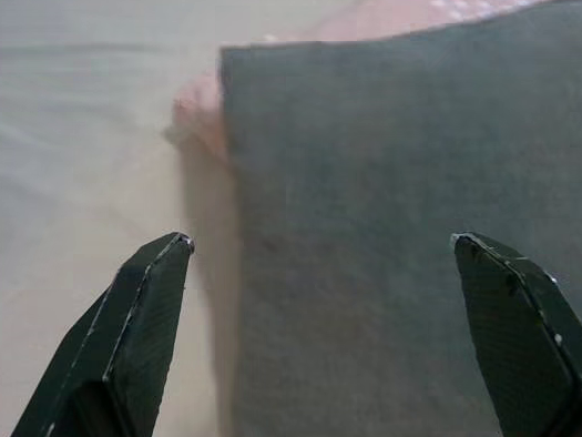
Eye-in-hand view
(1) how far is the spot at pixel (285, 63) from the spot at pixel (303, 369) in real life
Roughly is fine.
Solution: around 19 cm
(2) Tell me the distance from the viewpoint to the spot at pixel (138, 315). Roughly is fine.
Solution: around 8 cm
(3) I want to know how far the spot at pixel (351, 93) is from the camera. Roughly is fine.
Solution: around 25 cm
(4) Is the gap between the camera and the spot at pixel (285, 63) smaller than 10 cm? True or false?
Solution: false
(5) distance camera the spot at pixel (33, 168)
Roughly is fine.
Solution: around 48 cm
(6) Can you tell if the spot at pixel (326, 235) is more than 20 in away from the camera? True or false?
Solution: false
